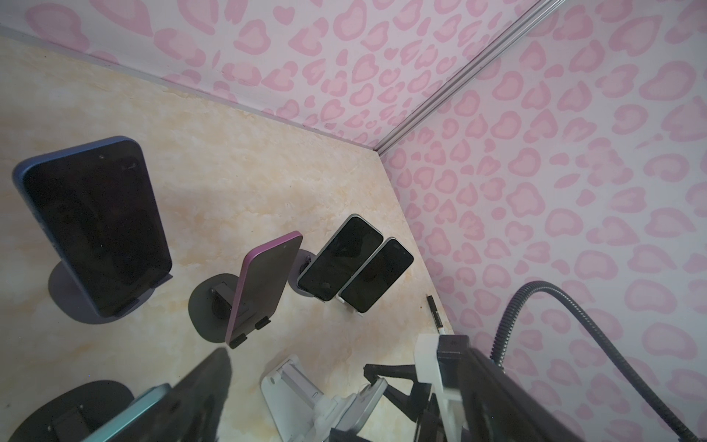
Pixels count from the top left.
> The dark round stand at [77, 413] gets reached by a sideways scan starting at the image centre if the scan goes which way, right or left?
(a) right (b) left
(b)
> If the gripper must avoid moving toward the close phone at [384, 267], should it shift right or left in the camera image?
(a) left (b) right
(a)
